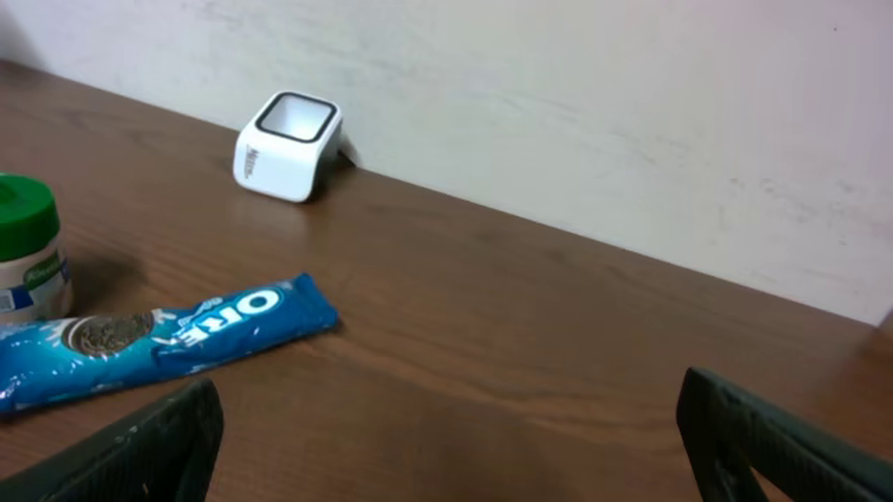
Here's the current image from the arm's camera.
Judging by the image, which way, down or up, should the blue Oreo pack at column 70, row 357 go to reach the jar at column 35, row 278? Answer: up
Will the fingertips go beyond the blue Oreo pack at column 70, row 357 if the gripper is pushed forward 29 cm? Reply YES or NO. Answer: YES
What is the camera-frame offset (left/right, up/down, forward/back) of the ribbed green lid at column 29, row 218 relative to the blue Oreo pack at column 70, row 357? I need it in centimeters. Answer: left 2.4, then up 7.6, then forward 0.3
